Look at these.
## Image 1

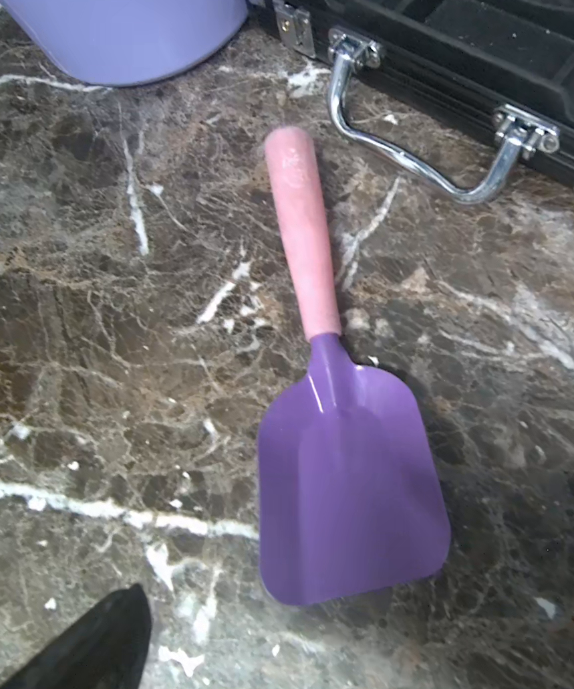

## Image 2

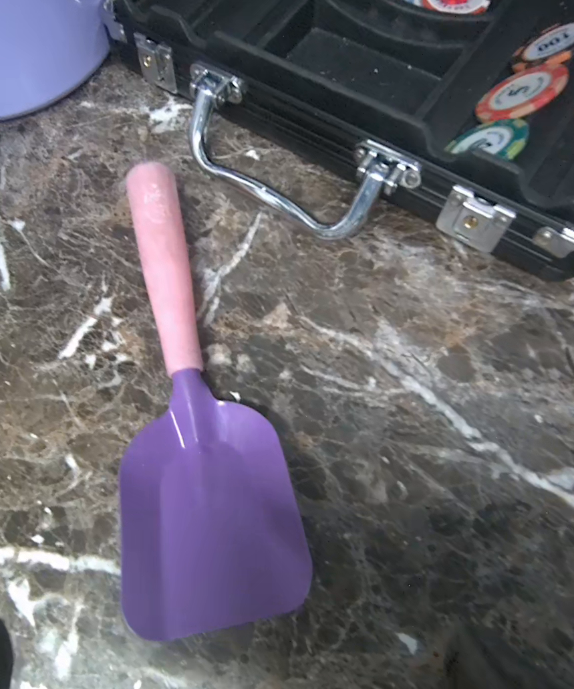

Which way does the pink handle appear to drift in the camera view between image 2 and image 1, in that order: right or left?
right

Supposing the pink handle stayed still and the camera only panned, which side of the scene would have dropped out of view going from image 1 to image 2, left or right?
left

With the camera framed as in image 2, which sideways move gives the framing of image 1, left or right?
left

